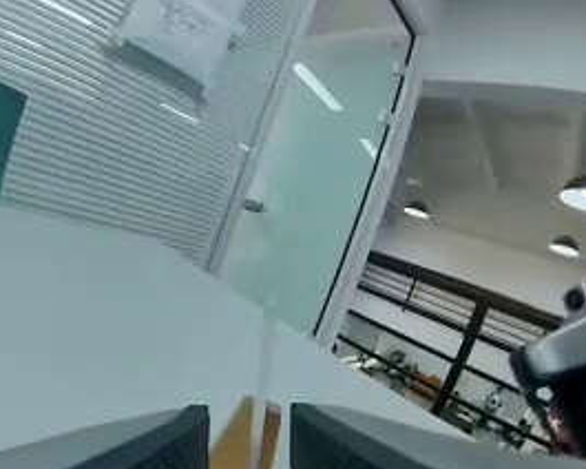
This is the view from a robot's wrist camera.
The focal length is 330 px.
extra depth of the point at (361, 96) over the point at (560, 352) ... 174.0 cm
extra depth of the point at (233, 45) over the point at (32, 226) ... 44.2 cm
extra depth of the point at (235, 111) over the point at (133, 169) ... 20.1 cm
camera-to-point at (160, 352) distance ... 31.9 cm
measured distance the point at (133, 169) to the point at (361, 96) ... 147.8 cm
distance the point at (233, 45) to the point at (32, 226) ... 83.3 cm
